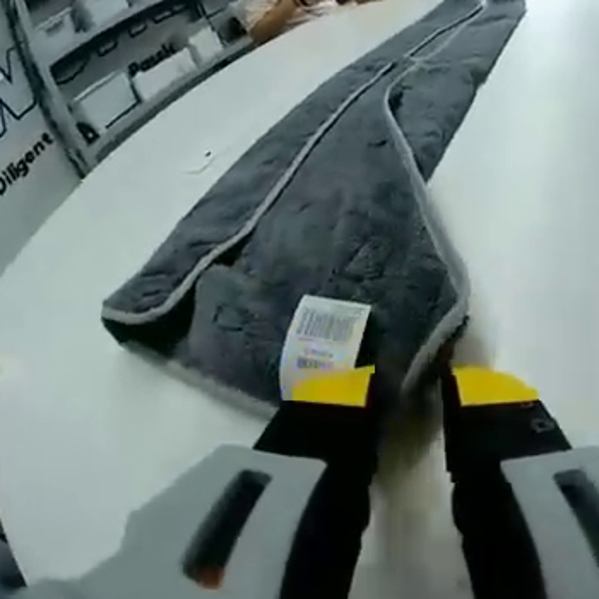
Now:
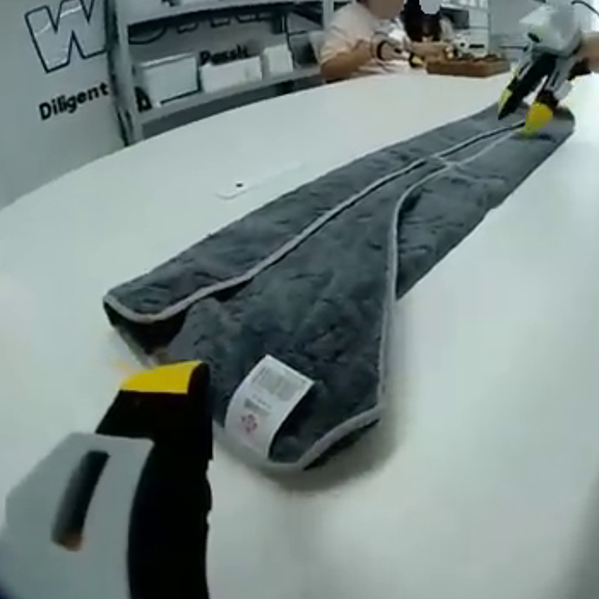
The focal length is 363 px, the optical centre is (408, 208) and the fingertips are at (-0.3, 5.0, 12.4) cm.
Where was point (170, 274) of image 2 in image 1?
[162, 258]
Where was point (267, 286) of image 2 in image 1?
[274, 230]
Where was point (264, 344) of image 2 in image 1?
[294, 291]
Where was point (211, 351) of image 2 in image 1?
[235, 319]
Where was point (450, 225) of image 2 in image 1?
[446, 108]
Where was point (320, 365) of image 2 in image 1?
[369, 285]
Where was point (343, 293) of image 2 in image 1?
[363, 200]
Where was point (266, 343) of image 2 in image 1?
[295, 288]
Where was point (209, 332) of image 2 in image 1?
[226, 299]
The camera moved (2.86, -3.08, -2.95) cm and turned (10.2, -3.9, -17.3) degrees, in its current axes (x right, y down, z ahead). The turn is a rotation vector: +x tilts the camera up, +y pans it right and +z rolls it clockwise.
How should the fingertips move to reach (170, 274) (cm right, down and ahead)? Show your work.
Same point in image 1: (162, 258)
Lens distortion: too large to triangulate
Depth ≈ 24.3 cm
Right of the camera ≈ -19.2 cm
Down from the camera ≈ 5.4 cm
From the fingertips = (right, down, depth) - fingertips = (-19.2, 5.4, 24.3) - (-0.3, 5.0, 12.4) = (-18.9, 0.4, 11.9) cm
Between the fingers? no
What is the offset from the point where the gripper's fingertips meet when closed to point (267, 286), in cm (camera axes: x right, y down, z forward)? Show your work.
Same point in image 1: (274, 230)
Lens distortion: too large to triangulate
Depth ≈ 25.5 cm
Right of the camera ≈ -10.6 cm
Down from the camera ≈ 5.9 cm
From the fingertips = (right, down, depth) - fingertips = (-10.6, 5.9, 25.5) - (-0.3, 5.0, 12.4) = (-10.3, 0.9, 13.1) cm
Between the fingers? no
